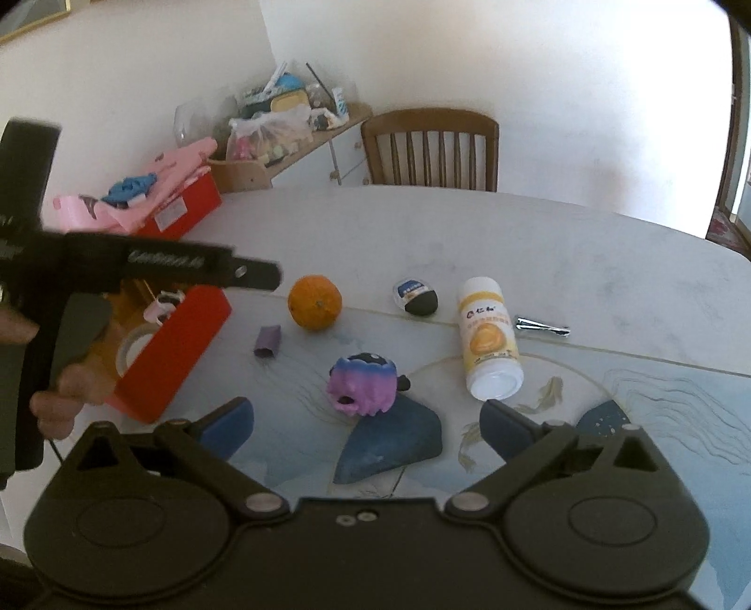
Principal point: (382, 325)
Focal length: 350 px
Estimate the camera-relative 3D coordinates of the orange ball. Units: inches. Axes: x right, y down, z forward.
(-2.1, -0.7, 12.7)
